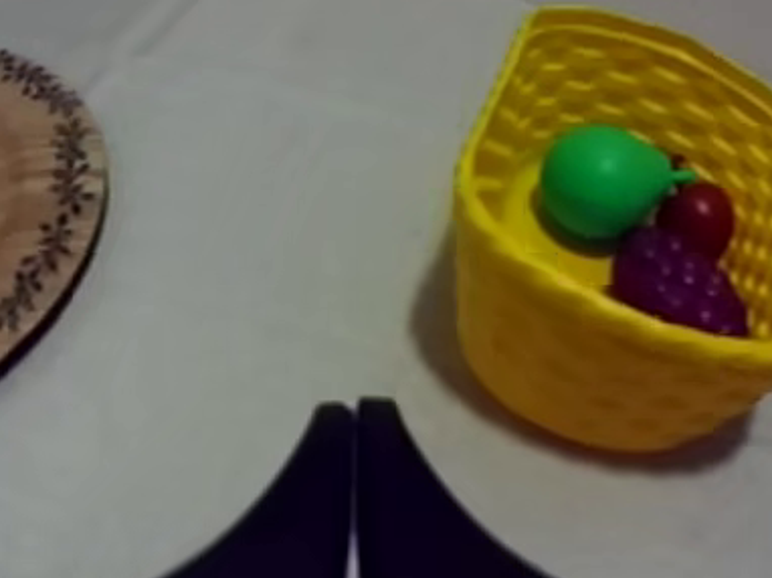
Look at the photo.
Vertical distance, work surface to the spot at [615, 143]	2 inches
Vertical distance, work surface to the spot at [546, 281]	4 inches
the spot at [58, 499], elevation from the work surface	0 inches
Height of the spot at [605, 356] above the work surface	3 inches
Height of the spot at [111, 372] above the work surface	0 inches
